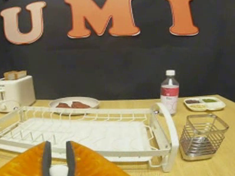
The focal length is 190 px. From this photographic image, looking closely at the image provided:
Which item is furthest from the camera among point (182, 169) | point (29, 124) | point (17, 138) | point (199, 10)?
point (199, 10)

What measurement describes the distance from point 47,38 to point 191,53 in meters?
0.731

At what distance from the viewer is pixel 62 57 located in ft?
2.998

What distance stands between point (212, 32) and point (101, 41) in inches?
23.00

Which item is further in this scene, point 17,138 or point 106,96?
point 106,96

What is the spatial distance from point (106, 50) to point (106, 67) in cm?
9.3

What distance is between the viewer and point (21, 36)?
900 mm

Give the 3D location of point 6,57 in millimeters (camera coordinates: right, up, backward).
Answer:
(-604, 193, -922)

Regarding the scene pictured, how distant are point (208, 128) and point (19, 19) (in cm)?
102.4

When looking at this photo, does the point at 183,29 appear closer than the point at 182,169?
No

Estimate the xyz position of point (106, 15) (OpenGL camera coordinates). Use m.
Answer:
(-0.033, 0.396, -0.871)

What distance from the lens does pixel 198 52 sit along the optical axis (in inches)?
35.03

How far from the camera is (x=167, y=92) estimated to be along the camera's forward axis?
64.2 centimetres

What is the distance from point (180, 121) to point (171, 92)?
4.41 inches

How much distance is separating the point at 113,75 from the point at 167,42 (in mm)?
321

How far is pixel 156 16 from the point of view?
0.866 metres

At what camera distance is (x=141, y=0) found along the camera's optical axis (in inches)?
33.60

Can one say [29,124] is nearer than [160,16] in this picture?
Yes

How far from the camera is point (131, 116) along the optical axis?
2.149 ft

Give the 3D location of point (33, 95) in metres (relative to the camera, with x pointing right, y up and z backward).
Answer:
(-0.383, -0.045, -0.820)

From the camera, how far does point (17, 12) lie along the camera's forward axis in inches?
34.46

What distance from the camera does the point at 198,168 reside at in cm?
34.0

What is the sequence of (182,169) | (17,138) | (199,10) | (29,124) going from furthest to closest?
(199,10) > (29,124) > (17,138) > (182,169)
